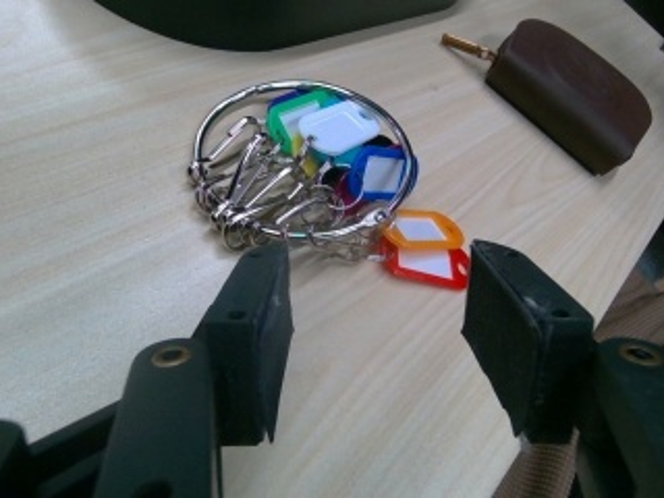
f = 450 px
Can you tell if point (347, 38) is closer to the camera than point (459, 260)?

No

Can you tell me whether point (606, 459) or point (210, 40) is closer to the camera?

point (606, 459)

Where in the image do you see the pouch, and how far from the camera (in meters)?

(571, 94), 0.27 m

